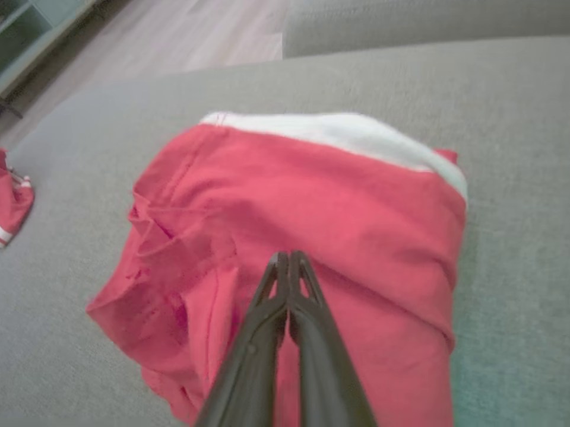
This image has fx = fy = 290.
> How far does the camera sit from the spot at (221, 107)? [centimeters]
~29.1 cm
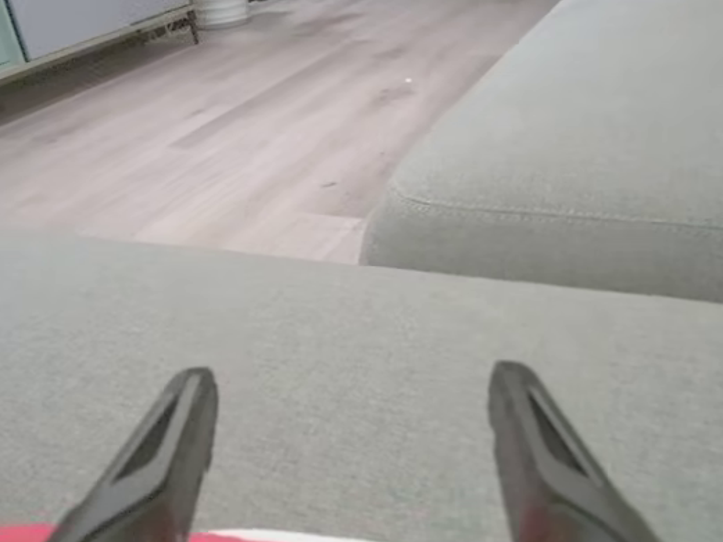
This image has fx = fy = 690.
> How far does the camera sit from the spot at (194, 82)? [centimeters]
~254.2 cm
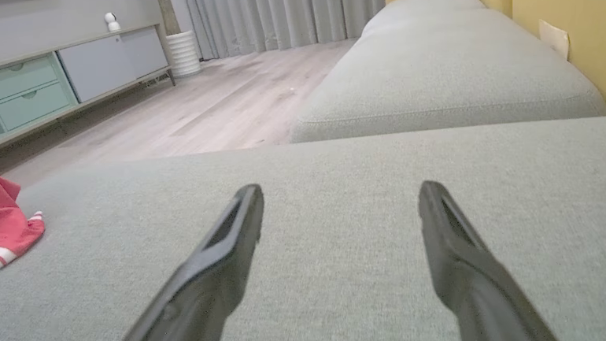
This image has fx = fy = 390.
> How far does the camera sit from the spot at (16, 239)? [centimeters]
~40.6 cm
